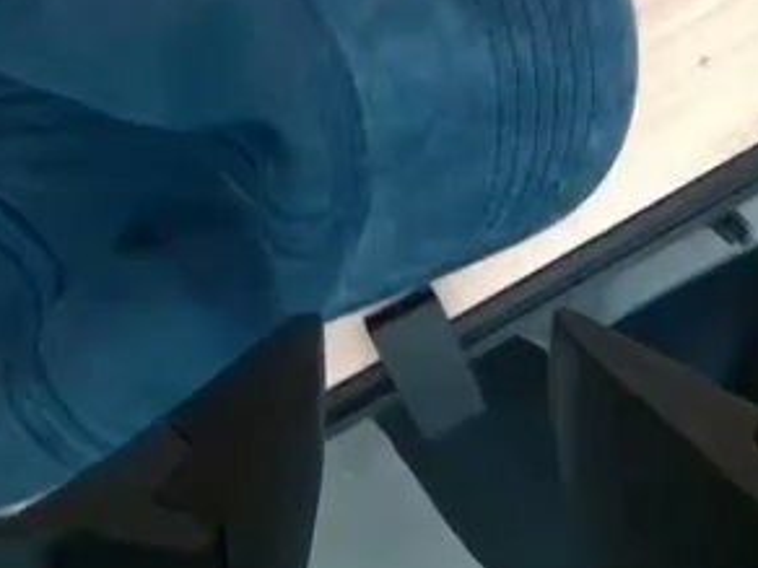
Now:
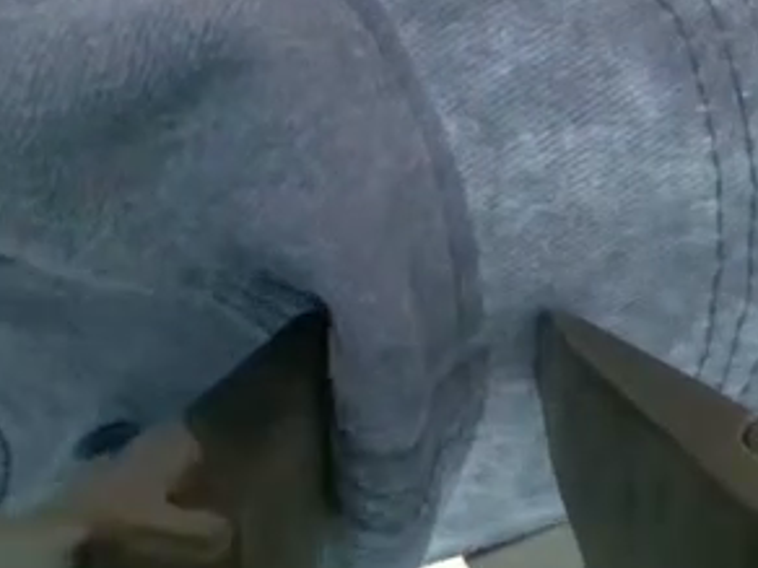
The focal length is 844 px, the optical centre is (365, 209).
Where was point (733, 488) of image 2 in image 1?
on the gripper
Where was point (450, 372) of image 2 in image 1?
[345, 187]
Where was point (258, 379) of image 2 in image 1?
on the gripper
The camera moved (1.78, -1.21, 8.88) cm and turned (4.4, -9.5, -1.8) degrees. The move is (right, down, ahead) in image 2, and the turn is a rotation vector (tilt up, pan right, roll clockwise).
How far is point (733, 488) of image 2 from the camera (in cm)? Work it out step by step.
In image 1: it moves with the camera, so can't triangulate
Estimated depth ≈ 6.2 cm
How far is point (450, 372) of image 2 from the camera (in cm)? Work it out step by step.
In image 1: (345, 187)
Lens distortion: small
Without the rotation = (345, 187) rotated by (-4.4, 9.5, 1.8) degrees = (486, 254)
Disparity in y = 254 − 372 = -118 px
Pixels from centre = 254 − 209 = 45 px
Depth = (focal length × move down − pixels from centre × move ahead) / disparity = (844 × (-1.21) − 45 × 8.88) / (-118) = (-1021.24 − 399.6) / (-118) = -1420.84 / (-118) = 12.0 cm
